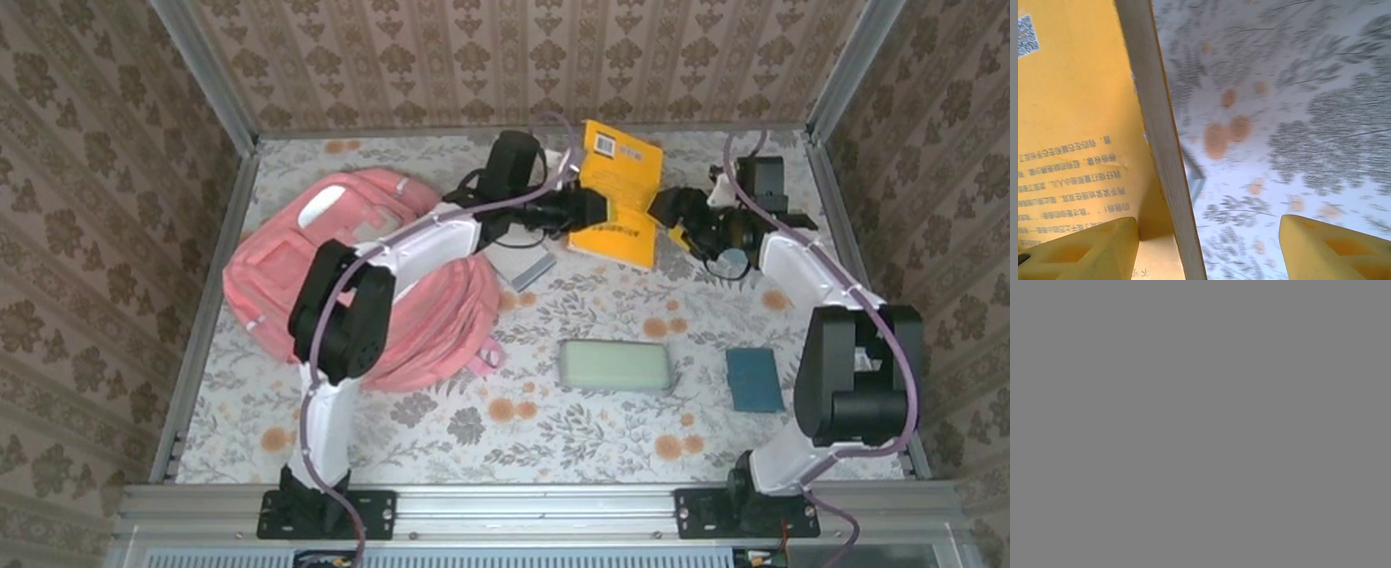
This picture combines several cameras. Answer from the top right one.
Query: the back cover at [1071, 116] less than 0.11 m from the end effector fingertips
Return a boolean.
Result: True
